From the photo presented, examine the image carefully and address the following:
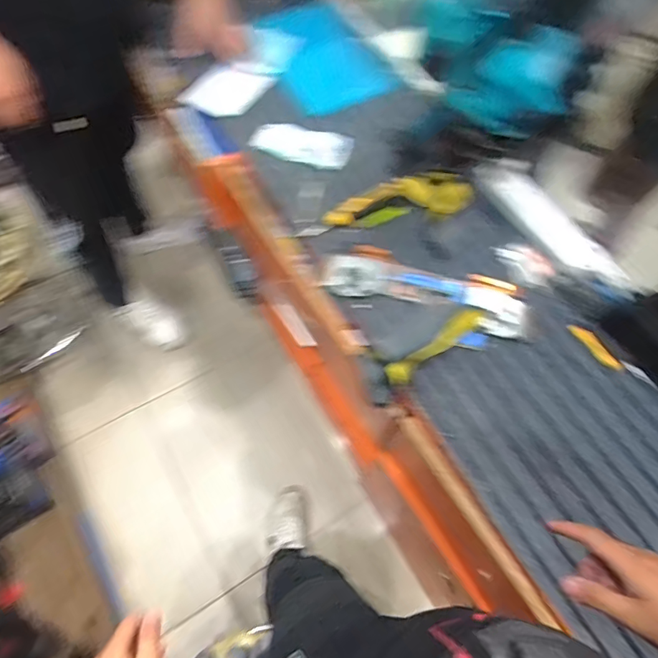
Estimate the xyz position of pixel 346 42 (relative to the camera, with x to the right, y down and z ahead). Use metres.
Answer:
(0.039, -0.656, 1.065)

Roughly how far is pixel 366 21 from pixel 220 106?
441 millimetres

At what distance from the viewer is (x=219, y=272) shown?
1605 mm

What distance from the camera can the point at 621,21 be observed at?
2.174 feet

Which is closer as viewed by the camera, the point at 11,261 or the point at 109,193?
the point at 11,261

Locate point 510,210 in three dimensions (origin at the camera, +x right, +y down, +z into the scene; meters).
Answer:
(0.345, -0.226, 0.888)

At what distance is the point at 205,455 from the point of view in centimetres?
146.4

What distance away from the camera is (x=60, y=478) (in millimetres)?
1336

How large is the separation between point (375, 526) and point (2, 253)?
125.3cm

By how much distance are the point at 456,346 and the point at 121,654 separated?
0.589 meters

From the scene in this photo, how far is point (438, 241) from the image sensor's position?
0.866 metres

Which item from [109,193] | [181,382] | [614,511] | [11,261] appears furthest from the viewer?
[181,382]

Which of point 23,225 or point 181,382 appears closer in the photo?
point 23,225

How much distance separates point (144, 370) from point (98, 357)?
0.493 feet

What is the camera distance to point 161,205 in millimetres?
1656

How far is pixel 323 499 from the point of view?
1421mm

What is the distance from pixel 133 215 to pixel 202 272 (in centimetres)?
31.1

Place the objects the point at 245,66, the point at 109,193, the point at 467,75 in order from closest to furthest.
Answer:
the point at 467,75
the point at 245,66
the point at 109,193

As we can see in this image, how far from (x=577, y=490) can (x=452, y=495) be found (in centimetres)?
18.2

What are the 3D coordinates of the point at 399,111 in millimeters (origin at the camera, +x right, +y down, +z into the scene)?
(142, -441, 946)

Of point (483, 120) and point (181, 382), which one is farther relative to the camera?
point (181, 382)

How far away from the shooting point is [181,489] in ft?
4.582

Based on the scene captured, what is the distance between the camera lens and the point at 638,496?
67.9cm
